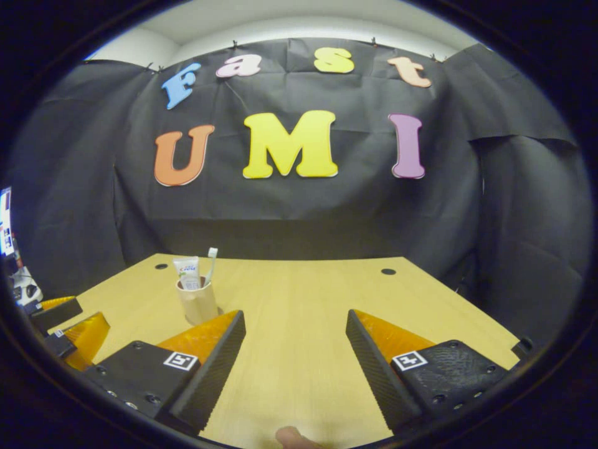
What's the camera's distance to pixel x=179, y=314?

38.3 cm.

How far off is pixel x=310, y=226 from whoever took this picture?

69.1 cm.

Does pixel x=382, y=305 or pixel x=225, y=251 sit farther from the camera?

Pixel x=225, y=251.

